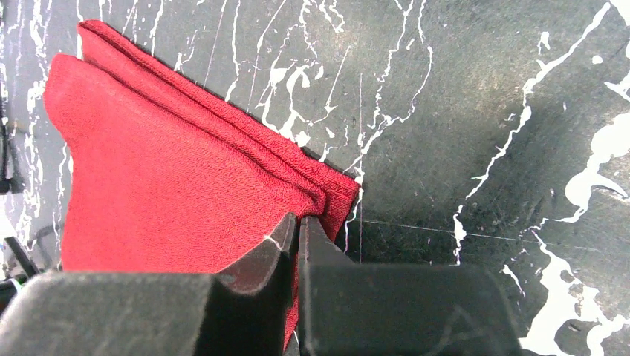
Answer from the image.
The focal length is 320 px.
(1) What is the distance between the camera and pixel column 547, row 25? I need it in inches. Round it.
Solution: 4 inches
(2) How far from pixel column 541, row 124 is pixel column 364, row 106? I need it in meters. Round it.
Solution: 0.06 meters
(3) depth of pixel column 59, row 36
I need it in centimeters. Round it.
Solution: 28 centimeters
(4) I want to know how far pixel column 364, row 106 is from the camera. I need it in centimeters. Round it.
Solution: 13 centimeters
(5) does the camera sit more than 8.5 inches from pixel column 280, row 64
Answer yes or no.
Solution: no
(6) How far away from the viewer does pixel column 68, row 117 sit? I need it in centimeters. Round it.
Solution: 26 centimeters
